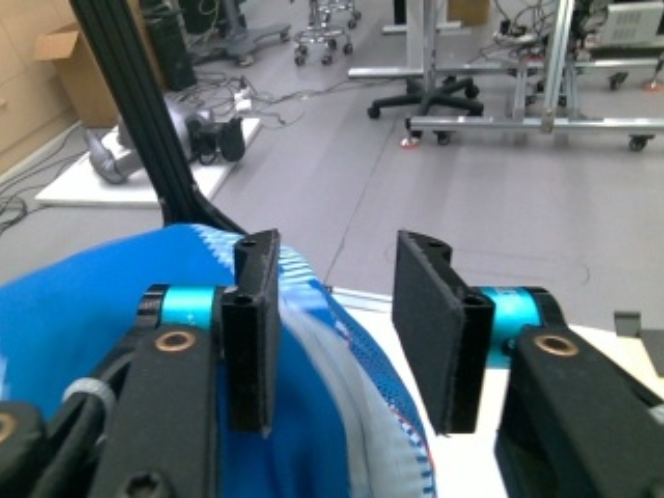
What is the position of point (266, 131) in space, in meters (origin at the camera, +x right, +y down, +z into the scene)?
(-0.316, -0.560, 2.132)

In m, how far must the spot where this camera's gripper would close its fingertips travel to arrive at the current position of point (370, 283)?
1.197

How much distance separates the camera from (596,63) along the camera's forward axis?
2.049 meters

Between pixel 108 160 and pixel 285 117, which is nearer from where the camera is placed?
pixel 108 160

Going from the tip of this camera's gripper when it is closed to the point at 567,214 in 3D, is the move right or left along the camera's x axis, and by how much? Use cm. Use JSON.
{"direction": "right", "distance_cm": 70.7}

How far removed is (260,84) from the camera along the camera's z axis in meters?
2.630

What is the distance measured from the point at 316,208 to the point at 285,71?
147.6 cm

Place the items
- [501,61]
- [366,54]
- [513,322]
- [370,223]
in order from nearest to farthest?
[513,322] → [370,223] → [501,61] → [366,54]

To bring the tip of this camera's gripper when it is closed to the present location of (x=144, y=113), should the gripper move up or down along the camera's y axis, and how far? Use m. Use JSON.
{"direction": "up", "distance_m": 0.314}

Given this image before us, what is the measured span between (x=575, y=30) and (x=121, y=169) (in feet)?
6.841

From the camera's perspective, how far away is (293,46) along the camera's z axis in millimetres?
3064

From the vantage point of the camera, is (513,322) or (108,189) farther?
(108,189)

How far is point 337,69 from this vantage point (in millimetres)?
2620

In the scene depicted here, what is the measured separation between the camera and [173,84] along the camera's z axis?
2.755 metres

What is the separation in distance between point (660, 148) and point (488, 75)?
86.9cm

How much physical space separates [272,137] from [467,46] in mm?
1300

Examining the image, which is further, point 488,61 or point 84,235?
point 488,61

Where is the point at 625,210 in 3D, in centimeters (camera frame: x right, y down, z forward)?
(86.6, -11.4, 140.3)

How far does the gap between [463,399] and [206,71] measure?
127.70 inches

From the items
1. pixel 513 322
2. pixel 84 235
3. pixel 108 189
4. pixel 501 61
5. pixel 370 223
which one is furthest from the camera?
pixel 501 61

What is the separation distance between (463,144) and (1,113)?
2.282m

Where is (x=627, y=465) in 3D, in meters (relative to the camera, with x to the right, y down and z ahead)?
(0.031, 0.023, 0.050)

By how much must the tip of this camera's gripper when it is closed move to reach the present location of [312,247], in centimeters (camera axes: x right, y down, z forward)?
(-6.7, -1.1, 134.2)

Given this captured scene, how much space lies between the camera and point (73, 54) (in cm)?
220.3

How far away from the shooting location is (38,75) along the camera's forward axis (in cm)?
235.1

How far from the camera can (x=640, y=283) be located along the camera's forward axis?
1.190 metres

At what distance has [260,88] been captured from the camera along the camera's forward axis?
8.442 ft
